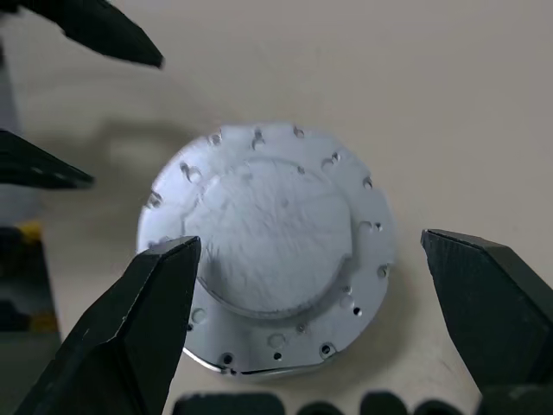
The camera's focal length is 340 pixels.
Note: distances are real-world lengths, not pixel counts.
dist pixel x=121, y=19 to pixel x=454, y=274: 17.8 centimetres.
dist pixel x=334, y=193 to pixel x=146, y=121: 14.8 centimetres.
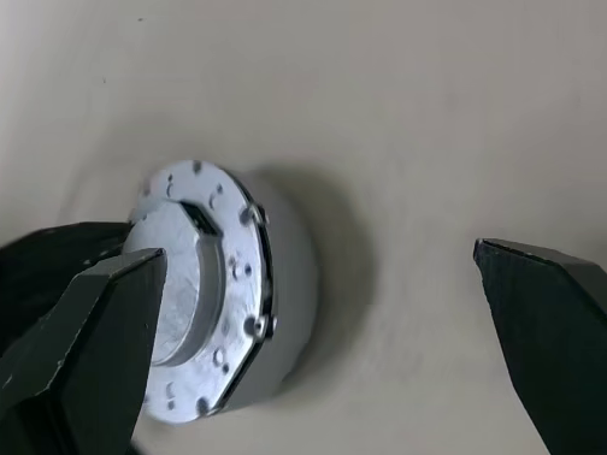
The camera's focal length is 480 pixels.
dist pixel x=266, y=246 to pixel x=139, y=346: 7.2 centimetres.
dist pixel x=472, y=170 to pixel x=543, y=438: 8.4 centimetres.
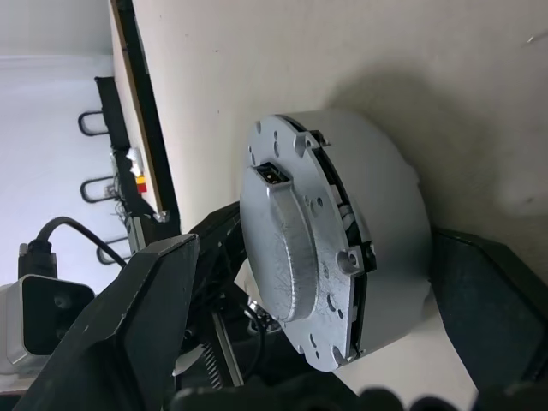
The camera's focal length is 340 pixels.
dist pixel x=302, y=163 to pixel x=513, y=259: 5.2 centimetres.
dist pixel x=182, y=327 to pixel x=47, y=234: 14.1 centimetres.
